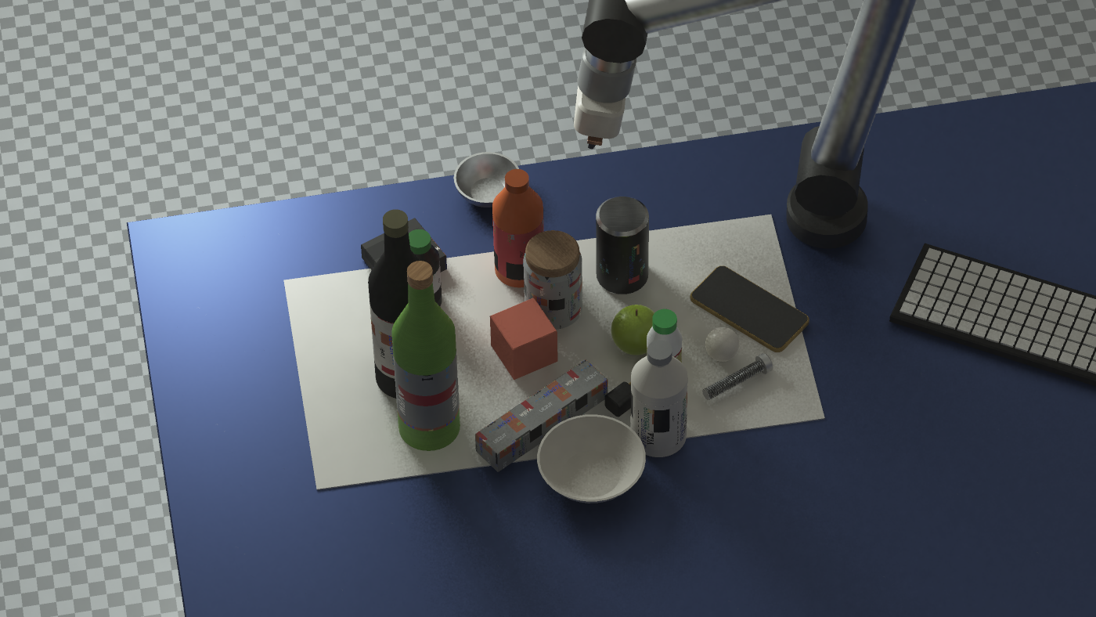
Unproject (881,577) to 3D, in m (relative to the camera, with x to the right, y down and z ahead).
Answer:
(0.398, 0.321, 4.675)

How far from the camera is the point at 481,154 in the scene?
5065 millimetres

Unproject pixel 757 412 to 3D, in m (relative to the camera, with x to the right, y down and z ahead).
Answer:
(0.258, 0.128, 4.832)

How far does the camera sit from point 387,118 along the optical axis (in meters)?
6.08

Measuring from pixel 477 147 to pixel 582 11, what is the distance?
1.077ft

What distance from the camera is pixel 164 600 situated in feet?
18.08

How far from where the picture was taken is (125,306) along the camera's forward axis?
5847 mm

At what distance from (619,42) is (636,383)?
0.42 m

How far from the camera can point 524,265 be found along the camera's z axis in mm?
4857

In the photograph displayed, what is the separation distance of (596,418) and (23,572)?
44.47 inches

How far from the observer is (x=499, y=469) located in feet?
15.67

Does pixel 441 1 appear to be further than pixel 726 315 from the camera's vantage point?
Yes

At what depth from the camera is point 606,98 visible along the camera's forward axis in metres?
4.87

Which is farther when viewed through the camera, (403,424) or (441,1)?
(441,1)

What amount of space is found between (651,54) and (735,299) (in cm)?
128.1

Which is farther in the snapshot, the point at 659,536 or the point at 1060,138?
the point at 1060,138

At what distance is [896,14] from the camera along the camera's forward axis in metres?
4.67
